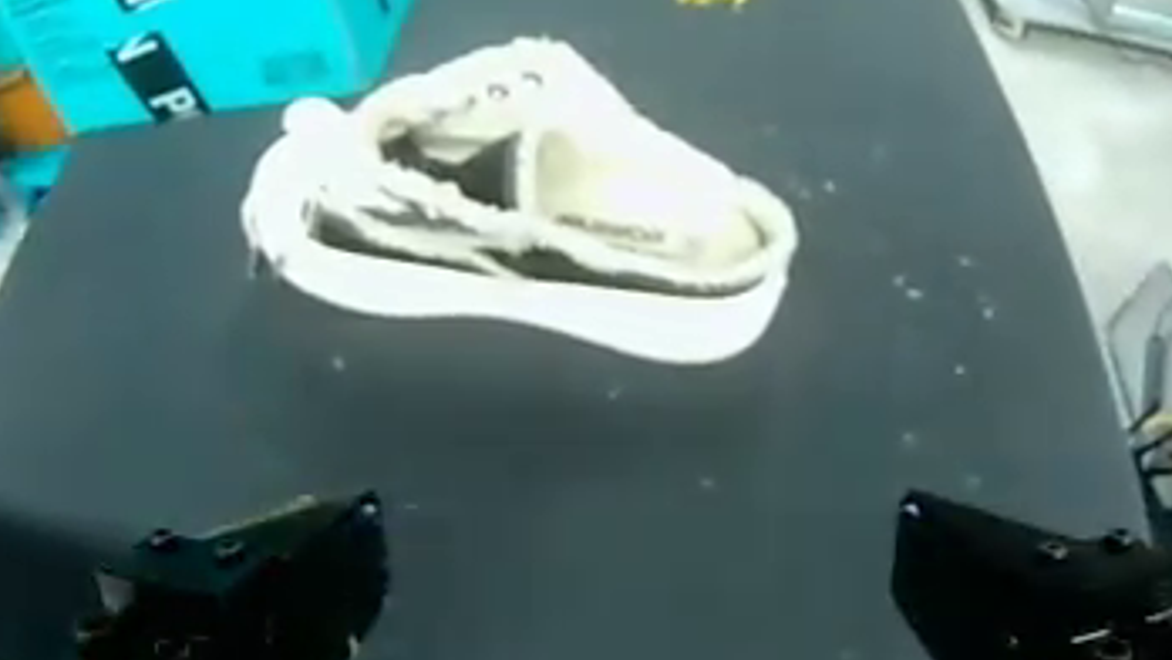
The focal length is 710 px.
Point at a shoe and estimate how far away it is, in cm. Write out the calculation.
Pixel: (493, 186)
Opposite edges: (504, 318), (548, 42)
Span in pixels = √((548 - 504)² + (318 - 42)²) = 279 px
Real span ≈ 11.5 cm
Depth = focal length × real span / span in pixels = 710 × 11.5 / 279 = 29.3 cm
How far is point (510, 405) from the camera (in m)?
0.297
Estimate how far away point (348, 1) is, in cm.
37.7
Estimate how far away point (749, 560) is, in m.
0.256
